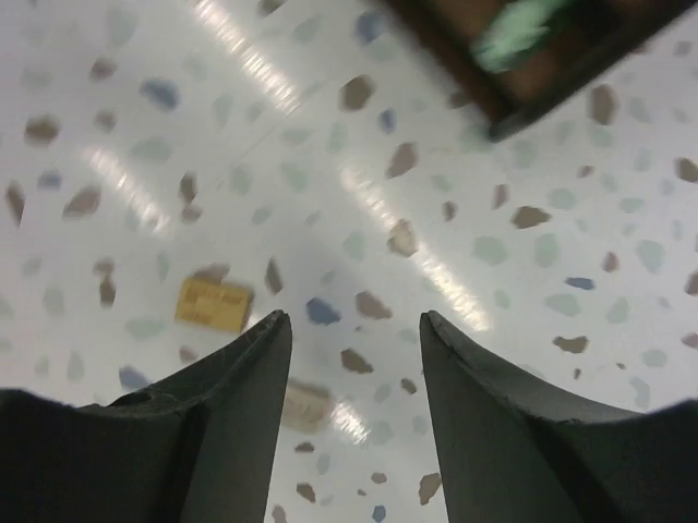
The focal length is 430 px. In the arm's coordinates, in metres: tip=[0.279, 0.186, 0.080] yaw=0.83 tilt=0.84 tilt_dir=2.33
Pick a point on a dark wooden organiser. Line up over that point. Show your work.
Dark wooden organiser: at (521, 104)
Spot straight below the gripper: (343, 296)
Gap right in the image: about 0.074 m
Gap up in the image: about 0.087 m
Image right, in the arm's axes = (cos(yaw), sin(yaw)) = (cos(0.83), sin(0.83)) = (0.675, 0.738)
Image up, in the arm's axes = (-sin(yaw), cos(yaw)) = (-0.738, 0.675)
Move = gap right * image right + gap up * image up = 0.074 * (0.675, 0.738) + 0.087 * (-0.738, 0.675) = (-0.014, 0.113) m
Target = tip + move = (0.279, 0.186) + (-0.014, 0.113) = (0.265, 0.299) m
Length of the move = sqrt((-0.014)^2 + 0.113^2) = 0.114 m
Lined up to begin with (within 0.02 m)? 0.114 >= 0.02, so no
